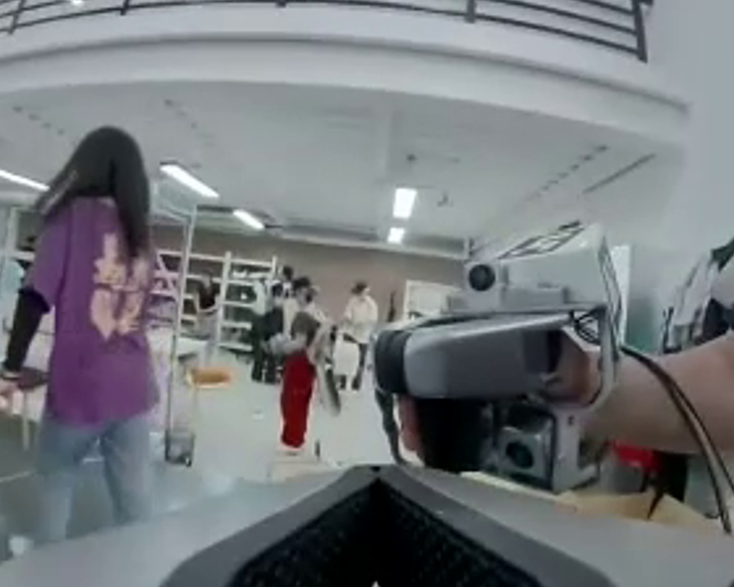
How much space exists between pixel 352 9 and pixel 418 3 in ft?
1.456

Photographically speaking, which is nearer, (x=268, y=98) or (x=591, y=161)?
(x=268, y=98)

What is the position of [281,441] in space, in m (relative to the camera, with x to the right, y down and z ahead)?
(-0.783, 1.373, 3.516)

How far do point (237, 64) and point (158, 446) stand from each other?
9.065 feet

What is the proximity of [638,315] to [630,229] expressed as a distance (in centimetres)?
89.2

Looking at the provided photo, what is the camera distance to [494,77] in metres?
2.034

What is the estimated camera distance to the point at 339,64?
2061mm

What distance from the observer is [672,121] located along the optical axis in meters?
1.995

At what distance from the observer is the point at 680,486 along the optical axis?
1439 millimetres

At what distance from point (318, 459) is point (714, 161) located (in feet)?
11.670

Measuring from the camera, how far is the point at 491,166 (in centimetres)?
371.9

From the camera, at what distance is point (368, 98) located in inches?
86.19

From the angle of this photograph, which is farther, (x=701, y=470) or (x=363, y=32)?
(x=363, y=32)

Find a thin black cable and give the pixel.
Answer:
(677, 412)

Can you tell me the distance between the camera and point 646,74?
6.373ft

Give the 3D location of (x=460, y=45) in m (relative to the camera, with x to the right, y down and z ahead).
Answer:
(0.528, -1.399, 1.970)

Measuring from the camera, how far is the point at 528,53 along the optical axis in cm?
196.2

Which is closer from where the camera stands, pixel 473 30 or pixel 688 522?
pixel 688 522
